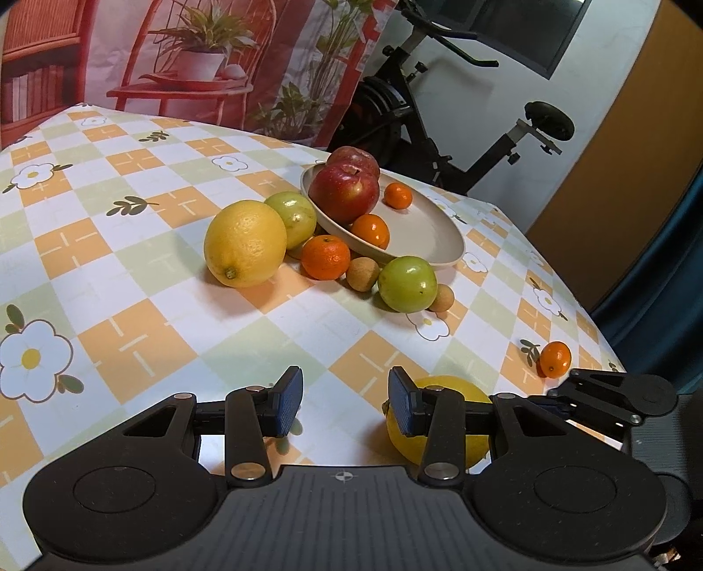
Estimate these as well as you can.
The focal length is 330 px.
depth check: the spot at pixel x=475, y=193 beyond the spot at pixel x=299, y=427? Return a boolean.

True

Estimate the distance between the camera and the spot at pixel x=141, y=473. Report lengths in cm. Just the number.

5.3

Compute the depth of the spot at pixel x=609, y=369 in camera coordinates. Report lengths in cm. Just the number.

34.9

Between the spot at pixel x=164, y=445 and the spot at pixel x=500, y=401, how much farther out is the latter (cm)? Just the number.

2.6

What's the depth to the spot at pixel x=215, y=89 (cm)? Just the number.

72.7

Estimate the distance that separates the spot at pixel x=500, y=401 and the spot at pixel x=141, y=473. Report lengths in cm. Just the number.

9.9

